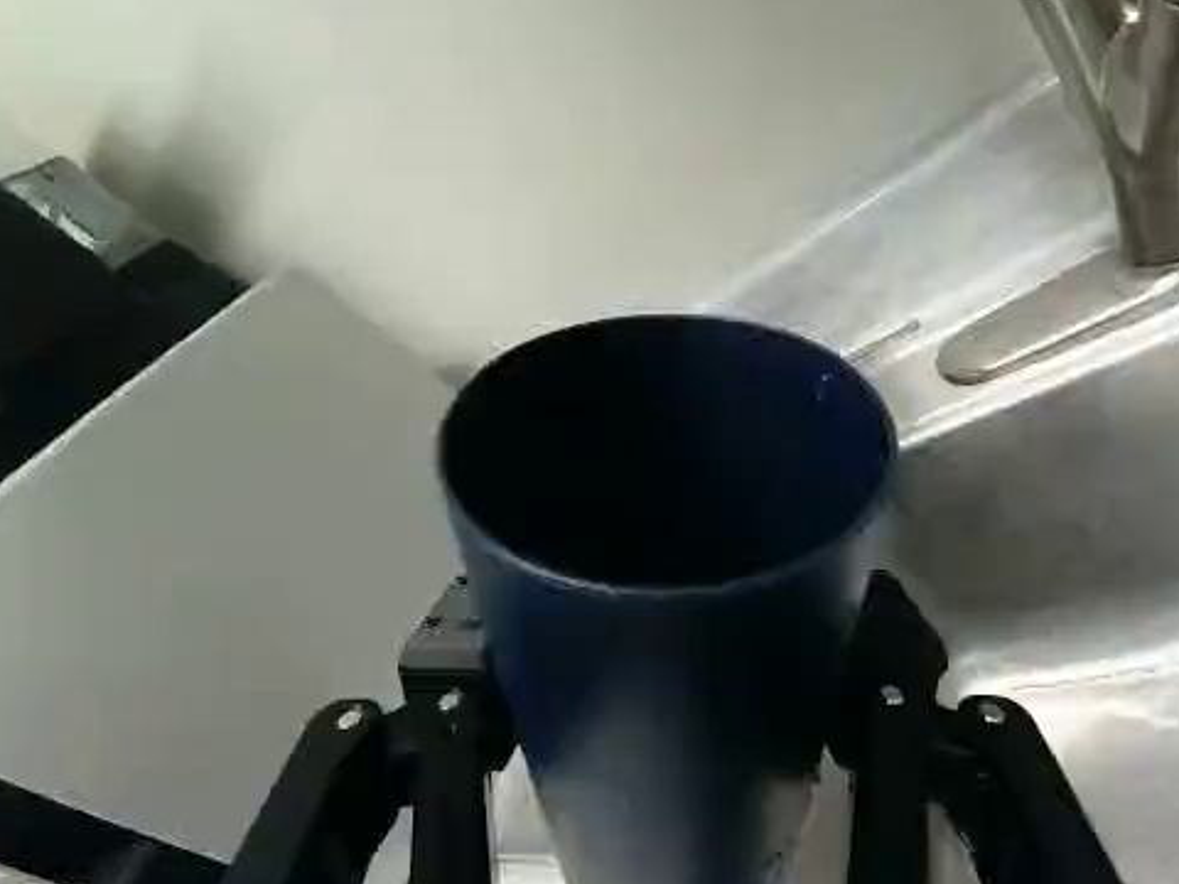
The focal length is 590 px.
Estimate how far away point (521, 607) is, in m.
0.082
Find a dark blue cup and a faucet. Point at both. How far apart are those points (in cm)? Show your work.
Dark blue cup: pixel (661, 482), depth ≈ 16.0 cm
Faucet: pixel (1138, 25), depth ≈ 21.5 cm
Gap in the image plane ≈ 24.7 cm
Depth gap = 21.5 - 16.0 = 5.5 cm
Distance = √(gap in the image plane² + depth gap²) = √(24.7² + 5.5²) = 25.3 cm
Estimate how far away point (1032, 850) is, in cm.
9.3
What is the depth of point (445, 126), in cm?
42.7
